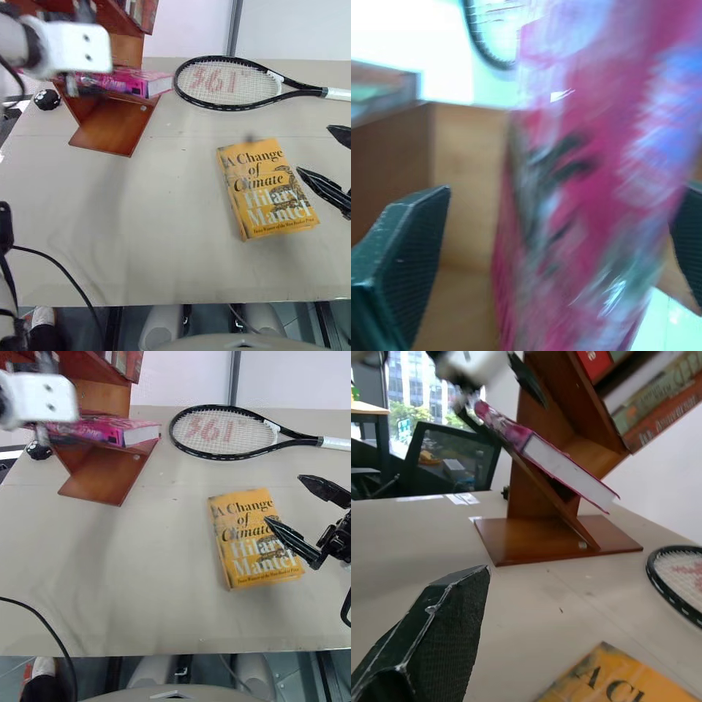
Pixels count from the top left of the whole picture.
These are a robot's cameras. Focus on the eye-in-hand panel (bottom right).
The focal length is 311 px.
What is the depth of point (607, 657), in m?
0.334
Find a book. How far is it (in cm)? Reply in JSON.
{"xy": [549, 456], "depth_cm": 36.3}
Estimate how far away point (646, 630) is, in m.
0.399
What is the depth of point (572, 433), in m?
0.596
